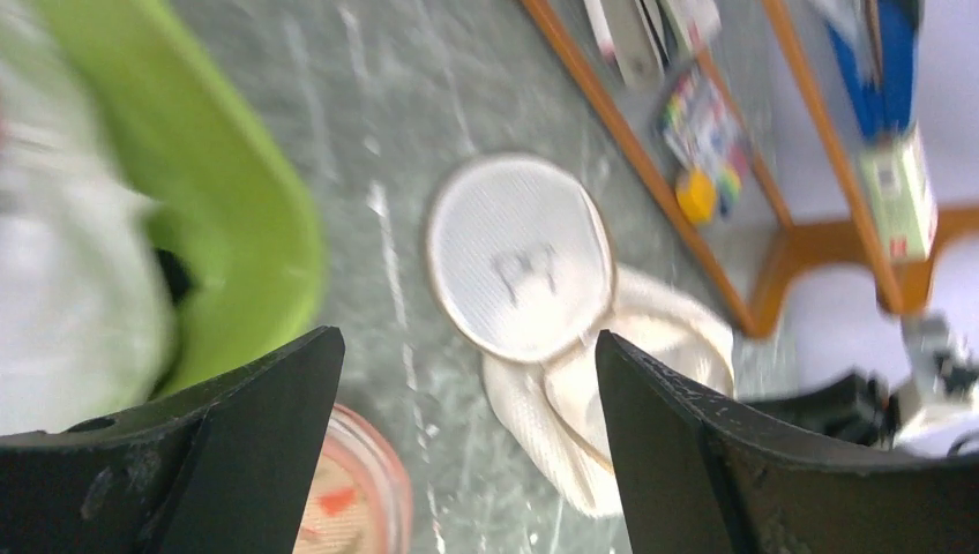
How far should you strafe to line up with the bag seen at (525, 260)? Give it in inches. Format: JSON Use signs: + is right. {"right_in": 1.3}
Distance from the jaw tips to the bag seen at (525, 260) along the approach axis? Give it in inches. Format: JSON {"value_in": 7.2}
